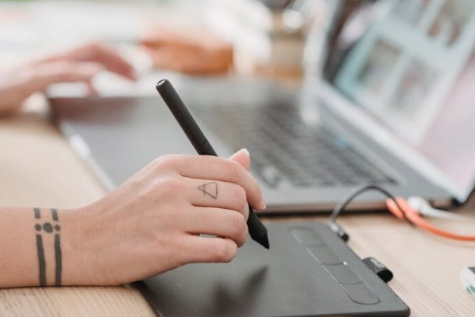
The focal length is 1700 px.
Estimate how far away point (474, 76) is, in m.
1.457
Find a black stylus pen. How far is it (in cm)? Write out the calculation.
Pixel: (204, 150)
Edges: (160, 80), (268, 249)
Apparent span = √((268 - 160)² + (249 - 80)²) = 201 px
Physical span ≈ 14.6 cm
Depth = focal length · physical span / apparent span = 1700 · 14.6 / 201 = 123.5 cm
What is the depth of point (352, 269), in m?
1.238
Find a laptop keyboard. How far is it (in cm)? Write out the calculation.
Pixel: (289, 146)
Edges: (195, 108), (391, 182)
Apparent span = √((391 - 195)² + (182 - 108)²) = 210 px
Physical span ≈ 18.8 cm
Depth = focal length · physical span / apparent span = 1700 · 18.8 / 210 = 152.2 cm
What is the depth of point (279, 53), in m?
1.830
